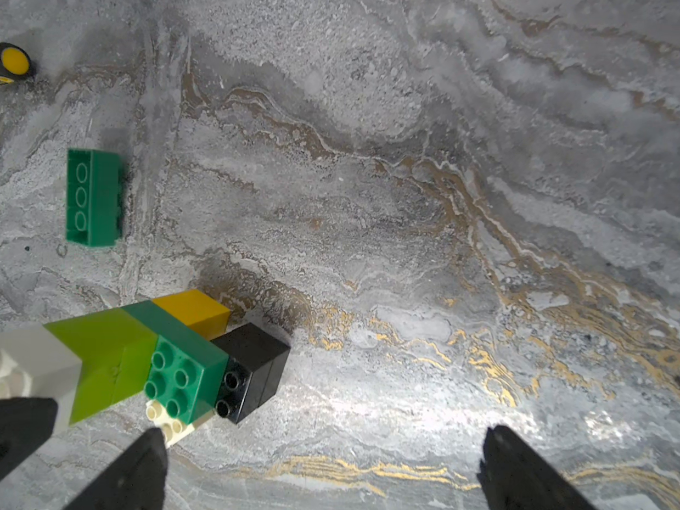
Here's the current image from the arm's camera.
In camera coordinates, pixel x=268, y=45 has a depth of 21.6 cm.
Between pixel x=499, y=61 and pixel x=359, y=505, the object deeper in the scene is pixel x=359, y=505.
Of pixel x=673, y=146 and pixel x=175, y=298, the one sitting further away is pixel x=175, y=298.
